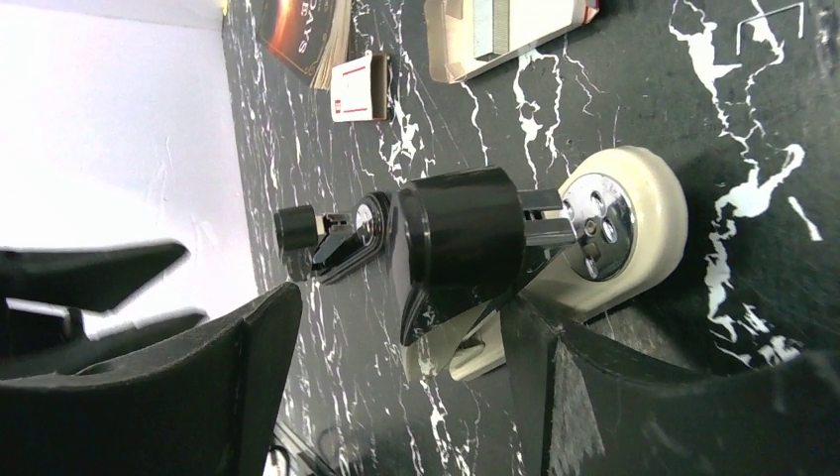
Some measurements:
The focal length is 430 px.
Question for the scene: gripper goes 5 in ahead in its facing direction — is the book @ (x=304, y=25) still beyond it? Yes or no?
yes
Please report the left/right offset of the book @ (x=304, y=25) from the gripper. Tell me briefly.
3.3 in to the left.
